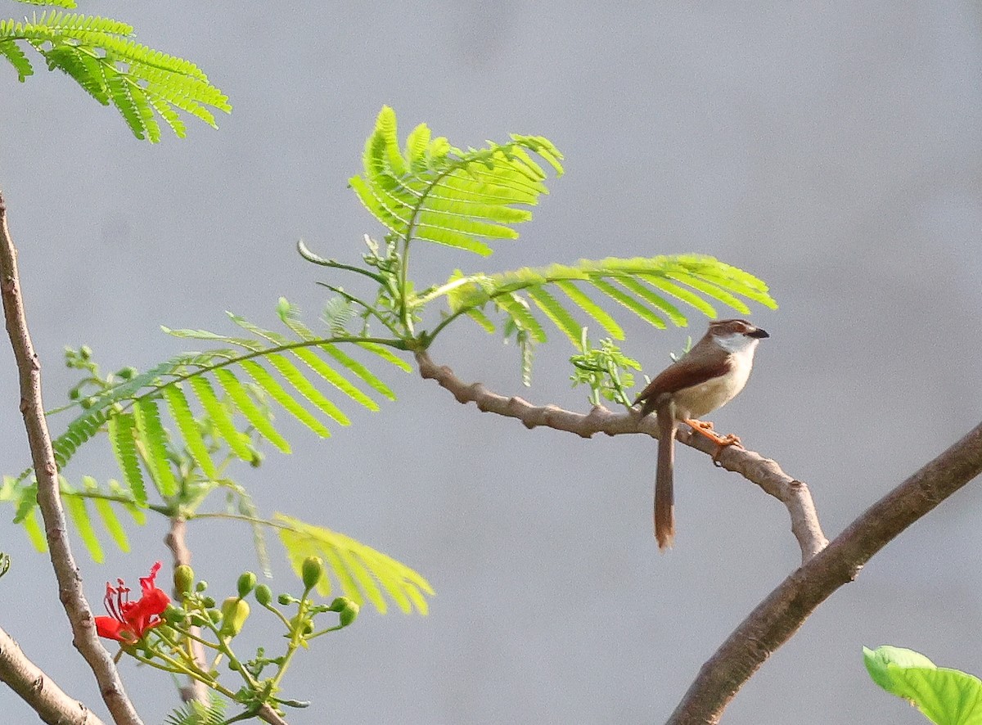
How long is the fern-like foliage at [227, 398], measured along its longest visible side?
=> I make the fern-like foliage at [227, 398] about 30 cm.
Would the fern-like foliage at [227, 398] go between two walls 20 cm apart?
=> yes
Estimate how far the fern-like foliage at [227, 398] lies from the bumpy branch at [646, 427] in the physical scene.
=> 34 cm
